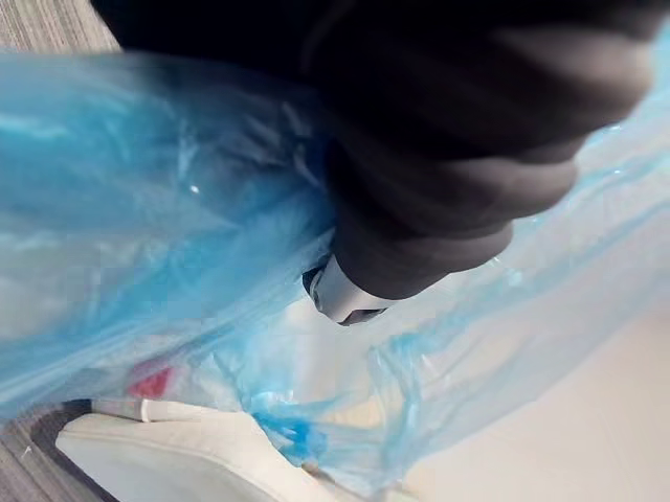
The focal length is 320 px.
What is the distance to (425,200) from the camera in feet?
0.289

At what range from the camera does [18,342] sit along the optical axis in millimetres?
127

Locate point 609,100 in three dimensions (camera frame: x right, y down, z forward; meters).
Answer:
(0.059, -0.035, 0.069)

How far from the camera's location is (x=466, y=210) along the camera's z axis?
73 millimetres

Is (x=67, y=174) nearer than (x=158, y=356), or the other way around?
(x=67, y=174)

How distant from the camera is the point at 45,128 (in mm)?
101

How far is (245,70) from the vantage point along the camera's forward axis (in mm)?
101

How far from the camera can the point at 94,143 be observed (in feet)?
0.351

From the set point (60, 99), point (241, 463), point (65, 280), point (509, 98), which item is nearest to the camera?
point (509, 98)

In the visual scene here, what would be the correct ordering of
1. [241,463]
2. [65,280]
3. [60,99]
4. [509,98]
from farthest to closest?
[241,463], [65,280], [60,99], [509,98]

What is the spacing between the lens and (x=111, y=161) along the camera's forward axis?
0.111 meters

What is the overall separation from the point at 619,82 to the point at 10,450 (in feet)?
3.088

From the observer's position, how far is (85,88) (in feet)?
0.323

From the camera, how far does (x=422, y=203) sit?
8.8 cm

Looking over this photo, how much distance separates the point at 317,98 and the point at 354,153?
0.019 m

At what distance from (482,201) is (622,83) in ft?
0.127

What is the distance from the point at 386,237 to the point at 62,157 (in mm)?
112

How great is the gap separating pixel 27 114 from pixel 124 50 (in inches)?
1.41

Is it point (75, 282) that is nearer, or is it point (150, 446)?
point (75, 282)

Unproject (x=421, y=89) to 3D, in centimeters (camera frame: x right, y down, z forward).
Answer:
(1.8, -4.0, 7.4)

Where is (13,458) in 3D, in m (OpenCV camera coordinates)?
(-0.624, 0.374, 0.581)

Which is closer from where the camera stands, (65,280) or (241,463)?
(65,280)
